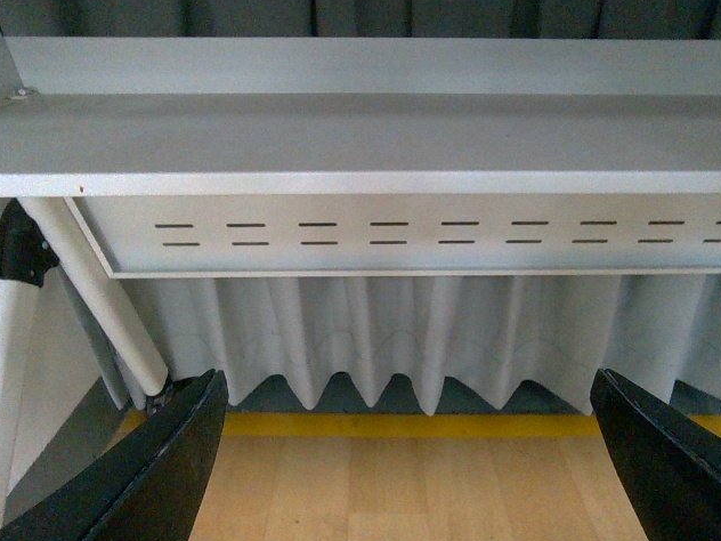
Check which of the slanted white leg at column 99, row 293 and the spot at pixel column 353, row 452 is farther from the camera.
The spot at pixel column 353, row 452 lies farther out.
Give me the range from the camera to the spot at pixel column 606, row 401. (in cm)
About 9.3 cm from the camera.
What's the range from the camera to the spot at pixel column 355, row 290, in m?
It's roughly 0.716 m from the lens.
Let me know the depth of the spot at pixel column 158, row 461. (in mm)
The depth is 72 mm.
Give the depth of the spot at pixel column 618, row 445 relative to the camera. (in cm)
8.9 cm from the camera.
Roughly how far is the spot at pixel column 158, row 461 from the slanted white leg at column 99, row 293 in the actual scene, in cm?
Estimated: 61.3 cm.
